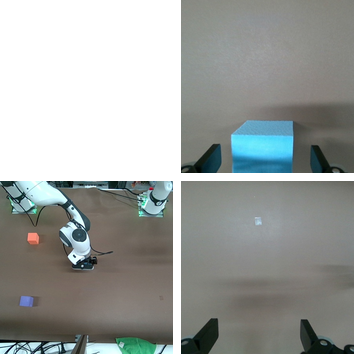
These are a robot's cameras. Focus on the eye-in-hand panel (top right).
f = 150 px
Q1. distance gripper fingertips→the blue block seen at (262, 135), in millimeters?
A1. 32

